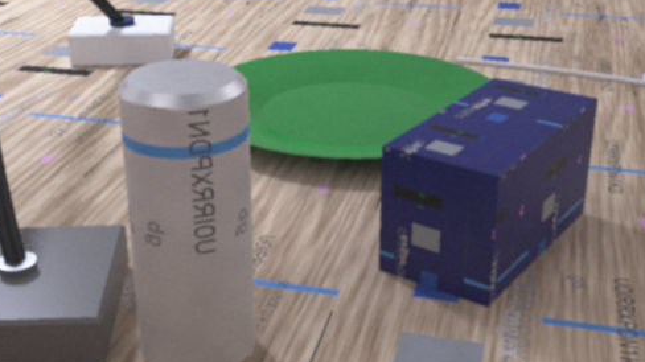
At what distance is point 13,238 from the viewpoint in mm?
458

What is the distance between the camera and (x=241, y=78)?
0.389m

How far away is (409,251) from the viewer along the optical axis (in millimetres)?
494

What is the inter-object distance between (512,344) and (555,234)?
0.355 feet

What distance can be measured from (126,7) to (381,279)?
0.603 metres

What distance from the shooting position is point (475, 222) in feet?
1.522

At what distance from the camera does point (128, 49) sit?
81.7 cm

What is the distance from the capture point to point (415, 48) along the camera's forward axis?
2.860 feet

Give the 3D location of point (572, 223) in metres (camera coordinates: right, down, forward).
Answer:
(0.146, 0.025, 0.560)

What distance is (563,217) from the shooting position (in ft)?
1.781

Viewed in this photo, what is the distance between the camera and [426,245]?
48.6 centimetres

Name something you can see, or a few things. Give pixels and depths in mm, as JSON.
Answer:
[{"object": "plate", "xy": [346, 98], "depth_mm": 740}, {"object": "box", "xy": [484, 188], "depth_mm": 454}, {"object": "can", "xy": [189, 214], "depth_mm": 385}]

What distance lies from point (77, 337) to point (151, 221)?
0.245 ft

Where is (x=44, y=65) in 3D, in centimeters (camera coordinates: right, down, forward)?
(-24.3, -10.1, 82.6)
